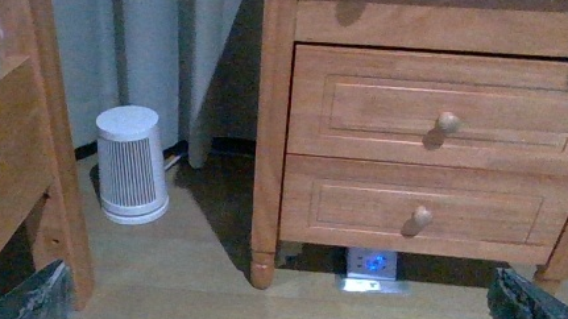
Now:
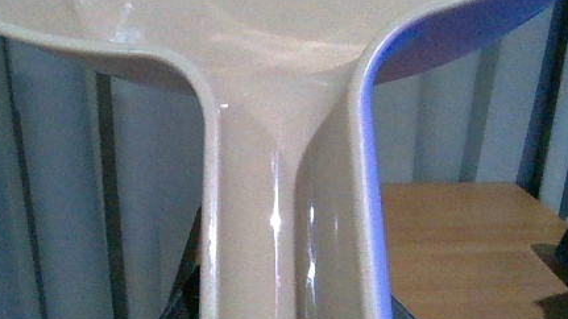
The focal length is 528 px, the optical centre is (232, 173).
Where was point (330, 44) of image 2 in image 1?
out of view
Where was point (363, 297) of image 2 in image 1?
moved
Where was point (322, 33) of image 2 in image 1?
out of view
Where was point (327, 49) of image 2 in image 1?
out of view
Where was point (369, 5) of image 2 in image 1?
out of view
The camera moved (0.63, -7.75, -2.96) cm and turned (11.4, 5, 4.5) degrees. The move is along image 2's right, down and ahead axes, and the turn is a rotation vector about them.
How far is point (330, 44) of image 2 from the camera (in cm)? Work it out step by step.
Match in image 1: out of view, so can't triangulate
Depth ~ 16.8 cm
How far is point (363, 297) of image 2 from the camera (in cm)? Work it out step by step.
Match in image 1: it moved, so can't triangulate
Depth ~ 7.3 cm
